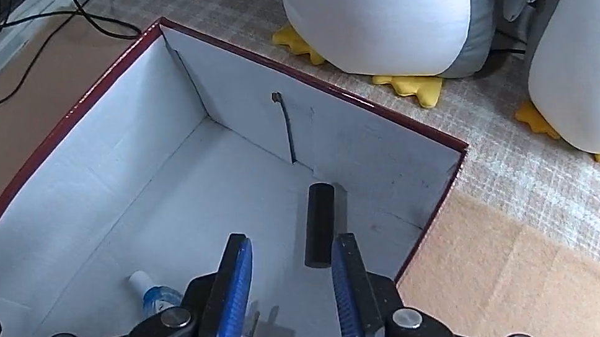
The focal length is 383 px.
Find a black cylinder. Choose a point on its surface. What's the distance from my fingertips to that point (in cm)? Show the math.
Where the fingertips would meet: pixel (293, 251), depth ~ 12.9 cm
Black cylinder: pixel (320, 223), depth ~ 22.9 cm
Ahead = object depth - fingertip depth = 22.9 - 12.9 = 10.0 cm
Right of the fingertips ~ 1.7 cm
Down from the fingertips ~ 1.0 cm
Straight-line distance = sqrt(ahead**2 + right**2 + down**2) = sqrt(10.0**2 + 1.7**2 + 1.0**2) = 10.2 cm
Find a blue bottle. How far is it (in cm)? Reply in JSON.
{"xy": [159, 296], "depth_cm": 21.3}
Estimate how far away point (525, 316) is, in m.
0.19
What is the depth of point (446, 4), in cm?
21.8
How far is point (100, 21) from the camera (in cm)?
40.7
